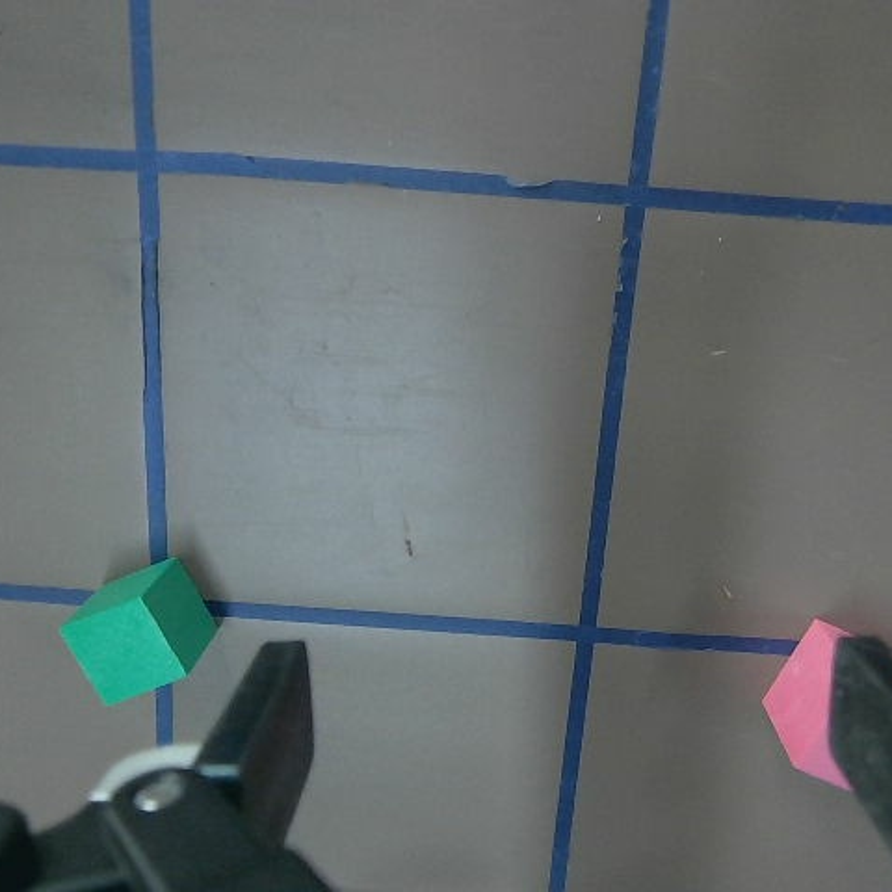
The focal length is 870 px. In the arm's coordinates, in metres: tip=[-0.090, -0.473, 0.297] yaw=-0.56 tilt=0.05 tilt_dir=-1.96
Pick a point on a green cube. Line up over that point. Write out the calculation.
Green cube: pixel (144, 630)
Where the gripper would land: (537, 371)
Error right in the image ≈ -0.198 m
Error up in the image ≈ -0.121 m
Image right, in the arm's axes = (cos(yaw), sin(yaw)) = (cos(-0.56), sin(-0.56)) = (0.847, -0.531)
Image up, in the arm's axes = (-sin(yaw), cos(yaw)) = (0.531, 0.847)
Move = error right × image right + error up × image up = -0.198 × (0.847, -0.531) + (-0.121) × (0.531, 0.847) = (-0.232, 0.003) m
Target = tip + move = (-0.090, -0.473) + (-0.232, 0.003) = (-0.322, -0.470) m
Length of the move = √((-0.232)² + 0.003²) = 0.232 m
Lined up to begin with (within 0.02 m)? 0.232 ≥ 0.02, so no
